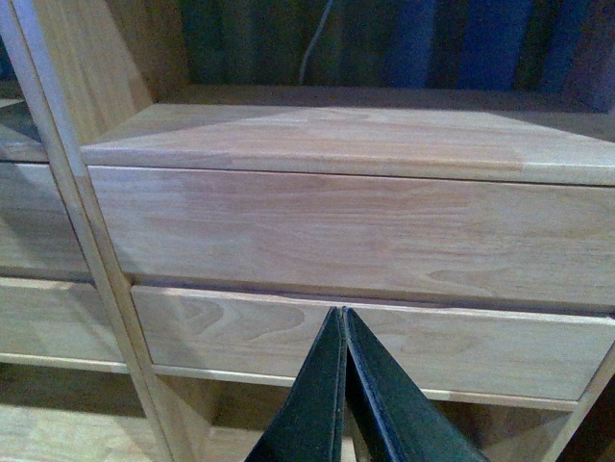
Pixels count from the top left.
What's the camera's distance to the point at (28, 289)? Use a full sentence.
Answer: Measured from the camera, the point at (28, 289) is 46.0 centimetres away.
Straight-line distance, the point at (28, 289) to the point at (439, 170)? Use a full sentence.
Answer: The distance separating the point at (28, 289) and the point at (439, 170) is roughly 48.6 centimetres.
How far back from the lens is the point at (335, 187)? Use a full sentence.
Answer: Along the camera's viewing axis, the point at (335, 187) is 34.3 centimetres out.
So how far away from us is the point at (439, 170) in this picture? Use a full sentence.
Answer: The estimated depth of the point at (439, 170) from the camera is 32.6 centimetres.
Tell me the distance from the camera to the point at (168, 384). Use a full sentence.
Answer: In this image, the depth of the point at (168, 384) is roughly 58.9 centimetres.
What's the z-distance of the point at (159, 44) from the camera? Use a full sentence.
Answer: The camera's distance to the point at (159, 44) comes out to 49.4 centimetres.
